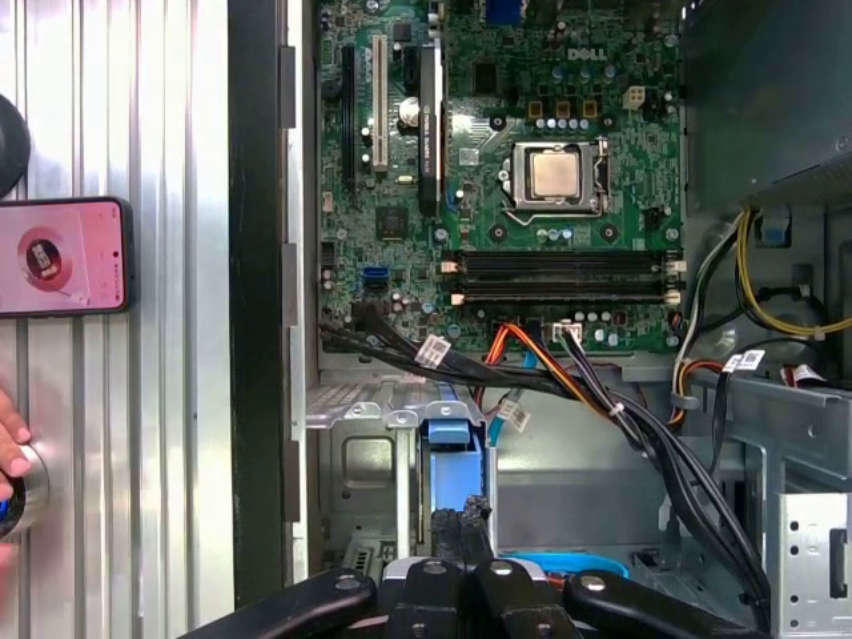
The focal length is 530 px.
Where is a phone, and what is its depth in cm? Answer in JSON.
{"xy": [65, 257], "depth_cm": 35.4}
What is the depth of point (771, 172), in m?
0.277
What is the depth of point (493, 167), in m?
0.354
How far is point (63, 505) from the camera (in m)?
0.369
